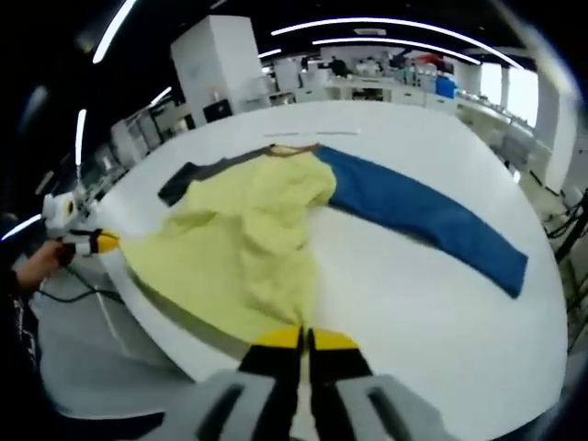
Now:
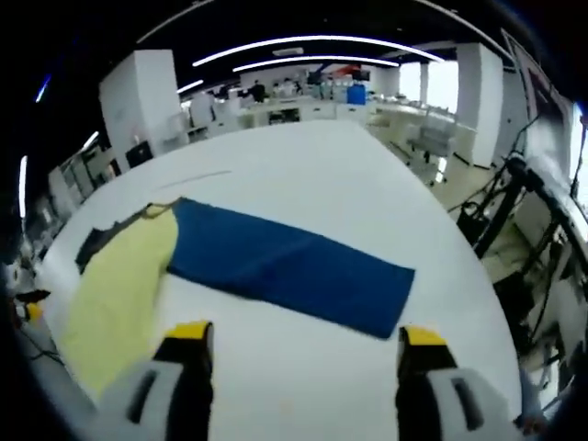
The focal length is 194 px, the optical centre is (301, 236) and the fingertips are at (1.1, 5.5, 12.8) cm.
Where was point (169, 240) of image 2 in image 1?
[322, 177]
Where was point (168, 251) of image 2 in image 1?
[325, 186]
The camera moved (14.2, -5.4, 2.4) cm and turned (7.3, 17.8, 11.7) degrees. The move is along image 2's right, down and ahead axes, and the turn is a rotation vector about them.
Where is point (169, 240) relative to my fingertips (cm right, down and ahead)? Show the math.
In image 1: (322, 177)
Lens distortion: too large to triangulate
Depth by eye ≈ 26.2 cm
Right of the camera ≈ -21.5 cm
Down from the camera ≈ 0.6 cm
From the fingertips = (right, down, depth) − fingertips = (-21.5, 0.6, 26.2) − (1.1, 5.5, 12.8) = (-22.6, -4.9, 13.4) cm
Would closing now pinch that exact spot? no
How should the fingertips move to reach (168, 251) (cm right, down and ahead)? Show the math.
In image 1: (325, 186)
Lens distortion: too large to triangulate
Depth by eye ≈ 24.1 cm
Right of the camera ≈ -20.0 cm
Down from the camera ≈ 2.2 cm
From the fingertips = (right, down, depth) − fingertips = (-20.0, 2.2, 24.1) − (1.1, 5.5, 12.8) = (-21.1, -3.3, 11.3) cm
Would closing now pinch that exact spot? no
